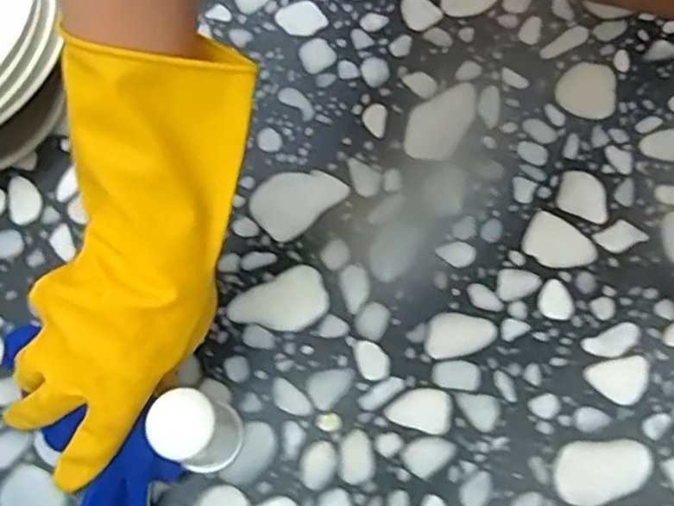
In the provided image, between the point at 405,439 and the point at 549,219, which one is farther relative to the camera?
the point at 549,219

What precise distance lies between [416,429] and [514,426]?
0.062 metres

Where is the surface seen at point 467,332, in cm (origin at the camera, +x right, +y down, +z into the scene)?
(8.7, 5.4, 45.9)

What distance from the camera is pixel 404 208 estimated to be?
49.6 cm

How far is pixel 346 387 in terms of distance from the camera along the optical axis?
450 millimetres

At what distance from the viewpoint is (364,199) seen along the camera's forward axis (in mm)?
497

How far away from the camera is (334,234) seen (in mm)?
489

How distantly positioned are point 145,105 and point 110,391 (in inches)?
6.22

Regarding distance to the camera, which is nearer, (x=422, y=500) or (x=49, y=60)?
(x=422, y=500)

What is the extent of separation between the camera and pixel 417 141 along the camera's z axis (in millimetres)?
513

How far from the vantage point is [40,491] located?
1.423 ft

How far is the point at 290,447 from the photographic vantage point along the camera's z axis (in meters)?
0.438

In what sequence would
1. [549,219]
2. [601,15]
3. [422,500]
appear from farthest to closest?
[601,15]
[549,219]
[422,500]

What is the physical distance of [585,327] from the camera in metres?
0.454

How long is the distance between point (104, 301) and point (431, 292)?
8.46 inches

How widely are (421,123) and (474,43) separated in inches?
3.18

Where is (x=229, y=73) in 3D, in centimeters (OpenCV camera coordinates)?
(-5.2, -8.7, 34.6)

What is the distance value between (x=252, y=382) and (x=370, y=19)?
0.993 ft

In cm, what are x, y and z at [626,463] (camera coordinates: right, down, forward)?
(18.0, 13.1, 42.2)

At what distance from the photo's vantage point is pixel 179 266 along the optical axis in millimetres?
369

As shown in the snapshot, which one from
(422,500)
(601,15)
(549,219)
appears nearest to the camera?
(422,500)

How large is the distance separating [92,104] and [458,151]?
271 millimetres
